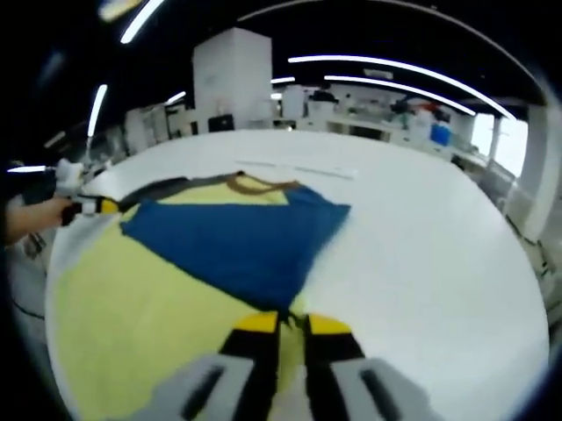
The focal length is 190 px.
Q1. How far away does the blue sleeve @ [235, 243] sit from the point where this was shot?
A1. Approx. 0.177 m

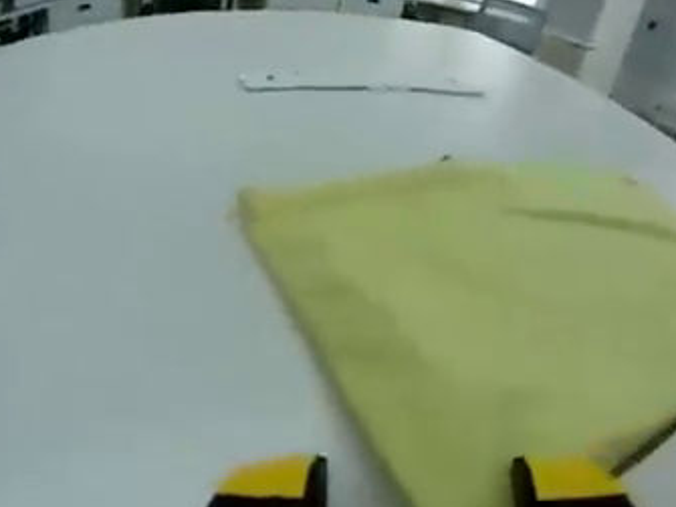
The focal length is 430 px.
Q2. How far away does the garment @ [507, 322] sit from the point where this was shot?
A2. Approx. 0.180 m

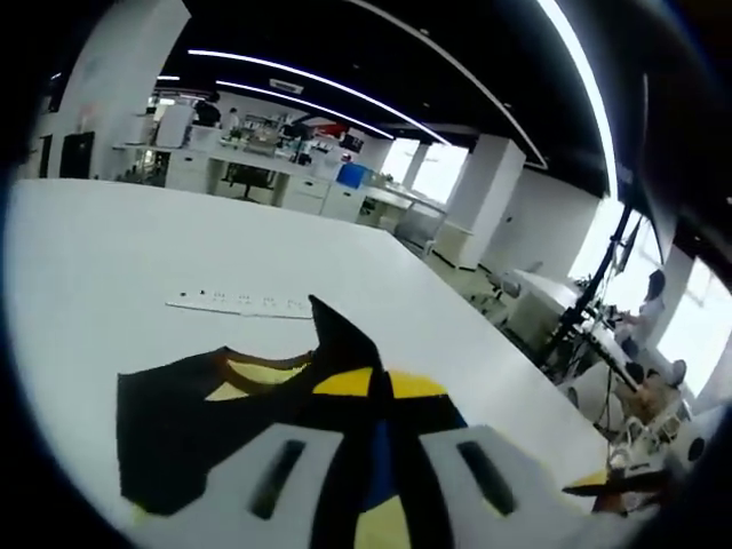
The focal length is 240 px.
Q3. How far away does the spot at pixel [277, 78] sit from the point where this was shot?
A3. Approx. 4.188 m

